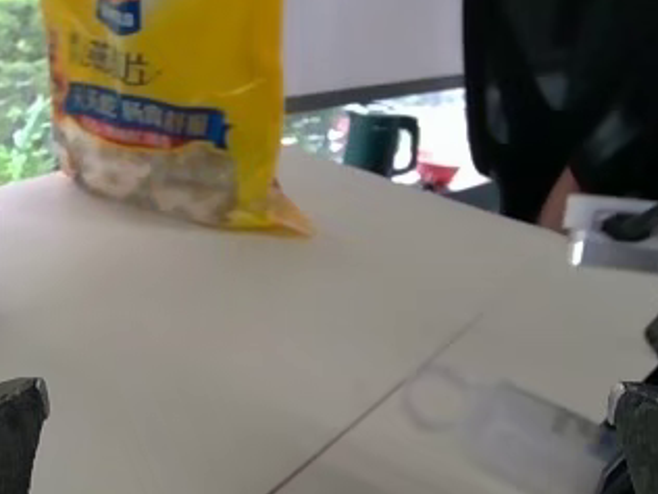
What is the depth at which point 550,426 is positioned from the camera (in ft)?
1.069

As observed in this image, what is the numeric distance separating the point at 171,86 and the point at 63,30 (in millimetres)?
102

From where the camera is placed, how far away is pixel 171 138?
59.6 cm

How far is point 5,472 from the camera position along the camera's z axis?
0.082m

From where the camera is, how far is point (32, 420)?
0.092m

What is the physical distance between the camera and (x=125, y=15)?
56.5 centimetres

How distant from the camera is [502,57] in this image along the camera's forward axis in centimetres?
111.0

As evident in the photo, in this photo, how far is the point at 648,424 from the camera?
0.096 metres

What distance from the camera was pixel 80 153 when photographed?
63.2cm

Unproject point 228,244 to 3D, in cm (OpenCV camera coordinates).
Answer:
(-7.7, -0.1, 61.6)

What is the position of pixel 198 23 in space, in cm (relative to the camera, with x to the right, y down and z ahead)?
(-8.9, -15.0, 57.1)

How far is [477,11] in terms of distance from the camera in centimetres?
112.3

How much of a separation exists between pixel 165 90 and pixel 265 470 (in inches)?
12.07

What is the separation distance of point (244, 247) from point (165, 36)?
0.158 meters

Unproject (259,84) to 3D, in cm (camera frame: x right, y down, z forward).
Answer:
(-5.1, -11.5, 60.4)
